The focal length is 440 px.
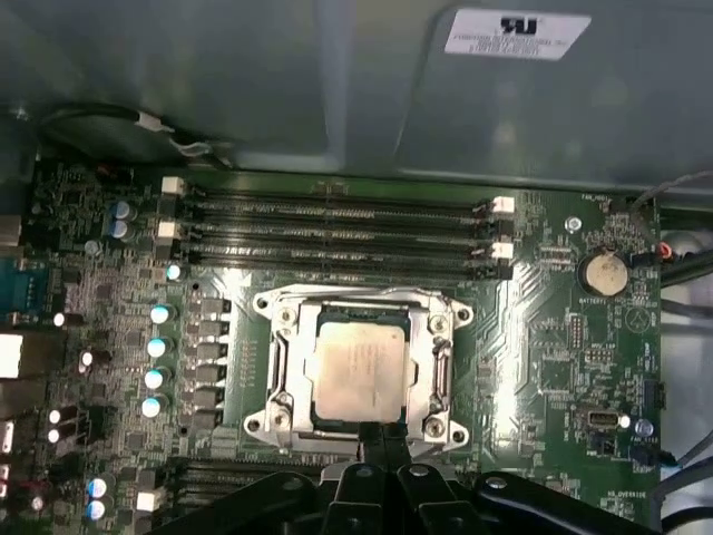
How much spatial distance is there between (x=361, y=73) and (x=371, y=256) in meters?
0.10

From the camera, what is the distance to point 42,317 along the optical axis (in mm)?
202

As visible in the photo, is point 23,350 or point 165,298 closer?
point 23,350

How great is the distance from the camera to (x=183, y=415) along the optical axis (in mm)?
200

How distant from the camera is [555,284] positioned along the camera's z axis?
0.689 ft

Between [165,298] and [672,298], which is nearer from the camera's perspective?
[165,298]

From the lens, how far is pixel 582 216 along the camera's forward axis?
8.41 inches

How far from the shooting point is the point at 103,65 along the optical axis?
131mm

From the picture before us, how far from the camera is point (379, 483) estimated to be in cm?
10.4

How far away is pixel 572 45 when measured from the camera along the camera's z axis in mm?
105

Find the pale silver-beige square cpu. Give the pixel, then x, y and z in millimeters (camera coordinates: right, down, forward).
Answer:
[360, 367], at (3, 42, 197)

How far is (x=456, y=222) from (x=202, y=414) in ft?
0.48

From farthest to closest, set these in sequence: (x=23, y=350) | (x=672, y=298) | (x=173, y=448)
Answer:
(x=672, y=298)
(x=173, y=448)
(x=23, y=350)

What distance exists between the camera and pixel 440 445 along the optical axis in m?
0.20

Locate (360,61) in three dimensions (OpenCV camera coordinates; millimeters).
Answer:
(2, -57, 119)

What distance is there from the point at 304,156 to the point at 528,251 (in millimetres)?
115

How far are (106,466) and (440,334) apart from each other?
0.16 meters

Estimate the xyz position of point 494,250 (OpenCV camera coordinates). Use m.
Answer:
(0.062, -0.010, 0.195)
